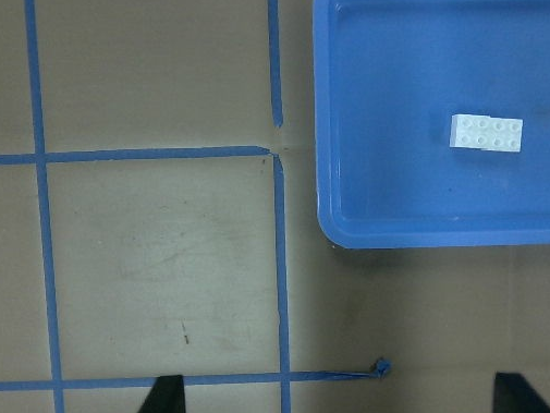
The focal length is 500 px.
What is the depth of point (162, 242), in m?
0.519
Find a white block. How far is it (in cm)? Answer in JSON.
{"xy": [475, 131], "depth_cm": 49.2}
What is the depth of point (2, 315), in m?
0.523
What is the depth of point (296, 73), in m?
0.505
